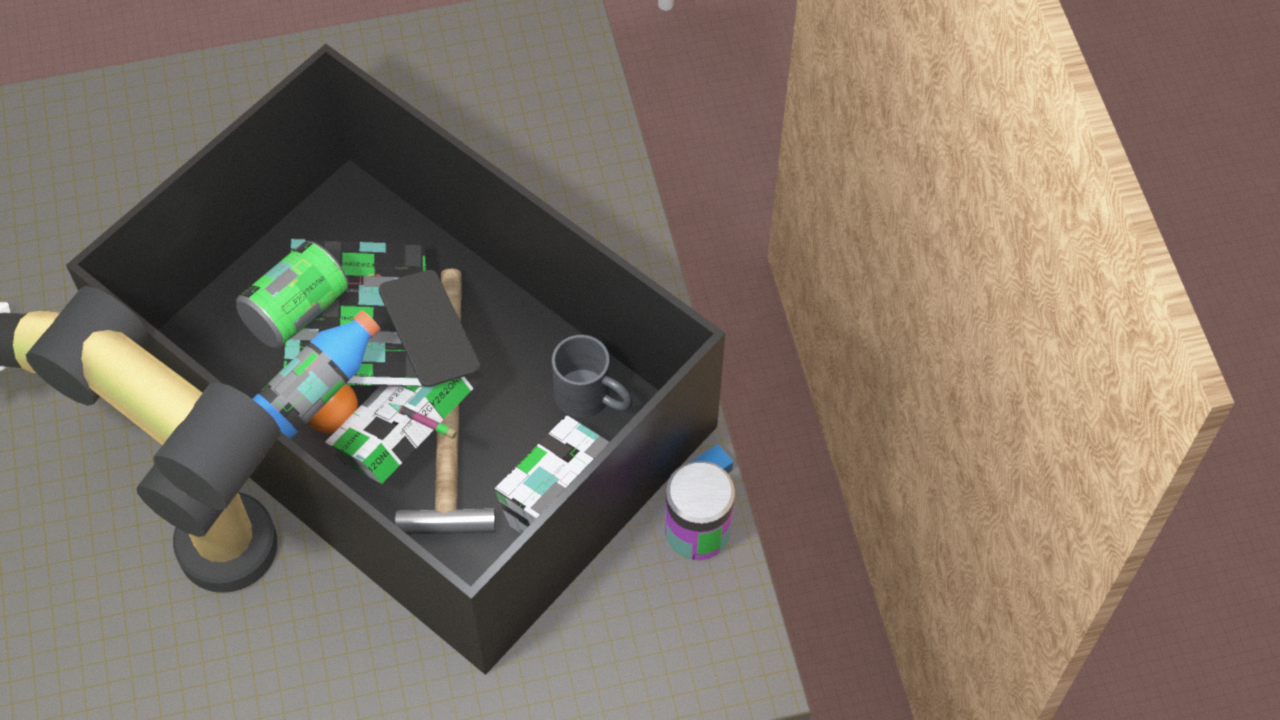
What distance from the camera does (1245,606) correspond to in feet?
9.999

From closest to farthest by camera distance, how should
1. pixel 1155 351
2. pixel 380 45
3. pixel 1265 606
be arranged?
pixel 1155 351, pixel 380 45, pixel 1265 606

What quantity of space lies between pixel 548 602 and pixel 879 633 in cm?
100.6

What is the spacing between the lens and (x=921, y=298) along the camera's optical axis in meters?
2.431

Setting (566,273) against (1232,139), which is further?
(1232,139)

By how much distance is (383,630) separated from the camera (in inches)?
84.56

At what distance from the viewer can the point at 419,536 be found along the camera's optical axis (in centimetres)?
220.0

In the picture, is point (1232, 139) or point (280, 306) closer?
point (280, 306)

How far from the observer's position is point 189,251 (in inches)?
89.88

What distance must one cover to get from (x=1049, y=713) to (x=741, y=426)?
39.66 inches

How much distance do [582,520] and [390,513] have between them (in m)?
0.264

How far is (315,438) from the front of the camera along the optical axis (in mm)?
2260

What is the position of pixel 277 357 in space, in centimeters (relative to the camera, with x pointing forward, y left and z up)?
(231.2, 43.0, 0.3)

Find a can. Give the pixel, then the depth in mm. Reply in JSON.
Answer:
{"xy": [292, 294], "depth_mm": 2173}

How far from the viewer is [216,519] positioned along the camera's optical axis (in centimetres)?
203.0

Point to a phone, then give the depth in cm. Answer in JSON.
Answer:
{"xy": [429, 328], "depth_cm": 219.6}

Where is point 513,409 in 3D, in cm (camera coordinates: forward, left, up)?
(228.0, 14.8, -5.8)

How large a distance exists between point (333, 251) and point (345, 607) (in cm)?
43.2

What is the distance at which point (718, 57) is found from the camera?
3.569 meters
